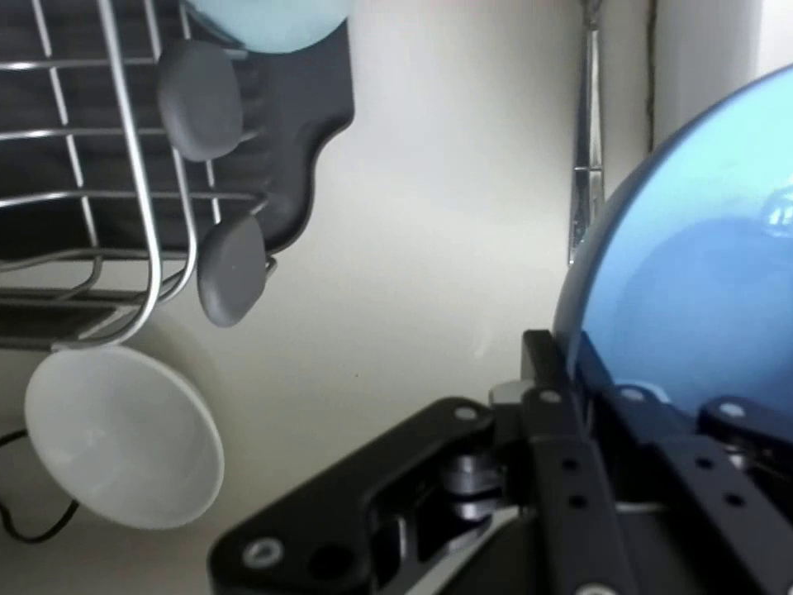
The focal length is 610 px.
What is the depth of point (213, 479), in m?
0.39
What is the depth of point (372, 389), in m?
0.38
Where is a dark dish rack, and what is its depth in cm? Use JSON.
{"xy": [59, 183], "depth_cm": 31.2}
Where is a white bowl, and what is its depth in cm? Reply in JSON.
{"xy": [118, 418], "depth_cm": 40.2}
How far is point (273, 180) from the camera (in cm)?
30.5
